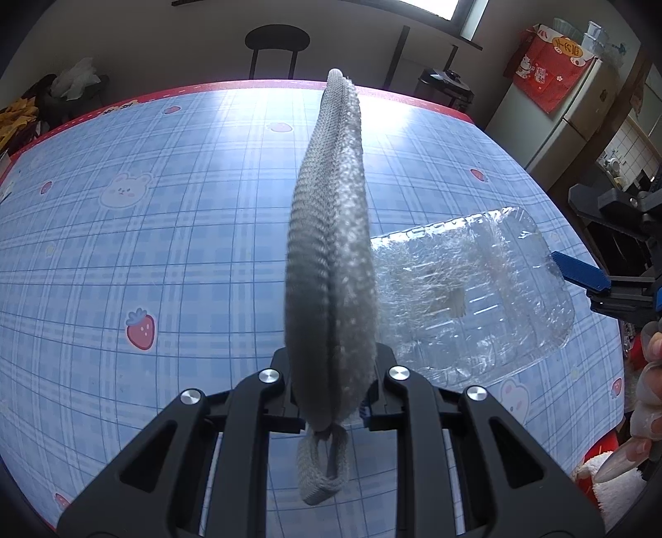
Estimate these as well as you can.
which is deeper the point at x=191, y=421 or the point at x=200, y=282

The point at x=200, y=282 is the farther one.

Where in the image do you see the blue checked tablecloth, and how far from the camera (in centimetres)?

x=166, y=232, 16.9 centimetres

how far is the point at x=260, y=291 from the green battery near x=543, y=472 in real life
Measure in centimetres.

I can't find the green battery in this picture.

